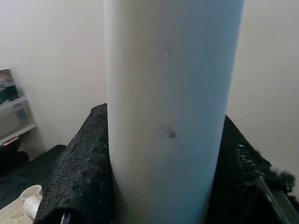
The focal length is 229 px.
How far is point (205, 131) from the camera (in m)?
0.057
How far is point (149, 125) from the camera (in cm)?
5.5
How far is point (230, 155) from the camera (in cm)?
6.2
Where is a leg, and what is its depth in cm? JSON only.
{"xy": [171, 95], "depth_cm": 5.5}
